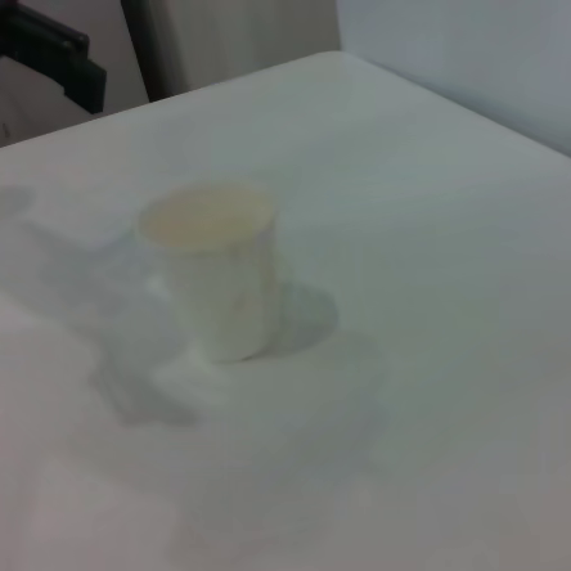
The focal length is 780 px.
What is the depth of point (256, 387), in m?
0.42
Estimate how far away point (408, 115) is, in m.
0.69
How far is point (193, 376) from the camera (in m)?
0.43
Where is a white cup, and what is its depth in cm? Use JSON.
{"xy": [233, 241], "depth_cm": 38.4}
